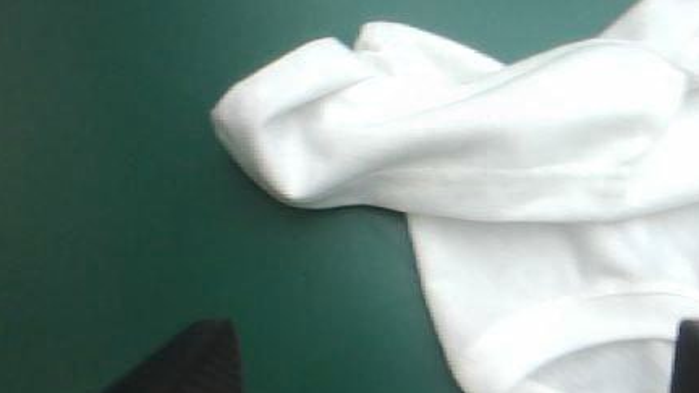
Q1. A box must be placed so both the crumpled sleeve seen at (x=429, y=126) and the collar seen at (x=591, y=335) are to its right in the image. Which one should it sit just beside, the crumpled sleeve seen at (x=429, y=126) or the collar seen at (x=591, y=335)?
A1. The crumpled sleeve

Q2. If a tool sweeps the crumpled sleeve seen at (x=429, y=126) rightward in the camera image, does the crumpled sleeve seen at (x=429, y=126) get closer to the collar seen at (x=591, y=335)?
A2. Yes

